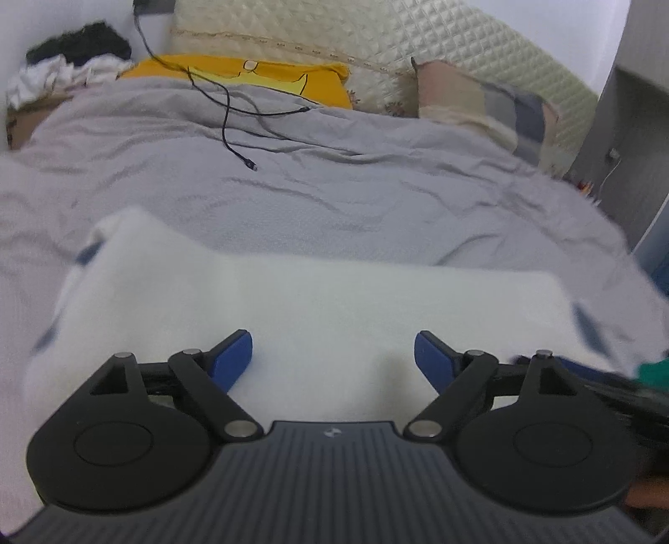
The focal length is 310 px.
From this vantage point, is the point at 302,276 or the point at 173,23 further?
the point at 173,23

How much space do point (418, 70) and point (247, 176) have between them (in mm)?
803

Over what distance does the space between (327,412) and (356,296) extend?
0.09 m

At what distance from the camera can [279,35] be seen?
82.5cm

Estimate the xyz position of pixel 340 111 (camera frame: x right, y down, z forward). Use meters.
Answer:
(0.015, -0.338, 0.652)

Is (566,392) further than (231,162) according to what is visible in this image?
No

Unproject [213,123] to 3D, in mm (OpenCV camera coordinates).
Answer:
(-226, -260, 518)

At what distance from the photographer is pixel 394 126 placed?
27.09 inches

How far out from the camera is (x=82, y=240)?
246 mm

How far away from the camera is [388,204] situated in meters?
0.47

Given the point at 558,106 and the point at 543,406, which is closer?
the point at 543,406

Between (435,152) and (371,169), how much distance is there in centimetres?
22.5

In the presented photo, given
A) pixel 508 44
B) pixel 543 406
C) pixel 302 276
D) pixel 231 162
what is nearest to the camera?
pixel 543 406

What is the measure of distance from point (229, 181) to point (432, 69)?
83.8 cm

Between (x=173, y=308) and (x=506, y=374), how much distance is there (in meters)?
0.16

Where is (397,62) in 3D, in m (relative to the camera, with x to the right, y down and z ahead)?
(0.223, -0.699, 0.922)

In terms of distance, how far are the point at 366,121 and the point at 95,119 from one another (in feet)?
1.95

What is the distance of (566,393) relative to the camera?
2.62 inches

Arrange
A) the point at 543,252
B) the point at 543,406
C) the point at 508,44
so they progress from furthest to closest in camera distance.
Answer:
the point at 508,44, the point at 543,252, the point at 543,406

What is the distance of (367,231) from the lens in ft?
1.27

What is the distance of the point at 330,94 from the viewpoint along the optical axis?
2.418ft

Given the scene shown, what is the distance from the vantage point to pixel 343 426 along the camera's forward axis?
6.2 cm

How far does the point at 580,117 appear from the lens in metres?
1.05
